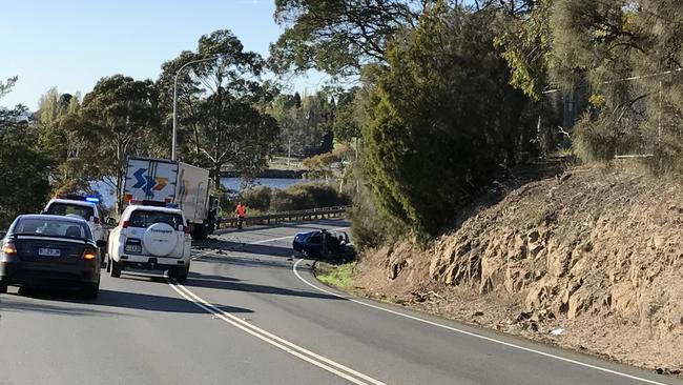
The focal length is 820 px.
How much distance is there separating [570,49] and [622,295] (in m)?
4.87

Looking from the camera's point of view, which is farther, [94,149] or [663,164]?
[94,149]

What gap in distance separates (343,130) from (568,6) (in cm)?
3118

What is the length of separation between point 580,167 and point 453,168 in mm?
4451

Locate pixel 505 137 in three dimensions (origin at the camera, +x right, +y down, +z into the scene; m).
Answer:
(4.88, -1.64, 24.42)

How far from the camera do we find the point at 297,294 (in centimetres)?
2152

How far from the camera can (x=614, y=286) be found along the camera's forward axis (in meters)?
15.4

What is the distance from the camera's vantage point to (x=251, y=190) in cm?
7906

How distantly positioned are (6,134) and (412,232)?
35.8 meters

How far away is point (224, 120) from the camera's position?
68312mm

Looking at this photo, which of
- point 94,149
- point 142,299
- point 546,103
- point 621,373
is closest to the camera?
point 621,373

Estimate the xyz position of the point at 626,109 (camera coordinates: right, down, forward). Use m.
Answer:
(4.72, -1.36, 13.61)

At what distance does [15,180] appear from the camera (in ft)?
170

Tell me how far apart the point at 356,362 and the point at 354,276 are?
62.8 feet

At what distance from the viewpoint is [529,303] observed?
17797mm

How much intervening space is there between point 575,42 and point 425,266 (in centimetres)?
1202

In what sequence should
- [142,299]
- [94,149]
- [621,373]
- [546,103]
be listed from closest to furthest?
[621,373] < [142,299] < [546,103] < [94,149]

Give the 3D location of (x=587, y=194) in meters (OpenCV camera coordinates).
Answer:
(5.65, 0.04, 18.86)

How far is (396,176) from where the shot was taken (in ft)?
78.7

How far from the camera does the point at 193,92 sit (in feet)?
224

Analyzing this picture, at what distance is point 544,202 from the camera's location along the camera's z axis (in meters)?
20.1

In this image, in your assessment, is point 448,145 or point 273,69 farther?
point 273,69
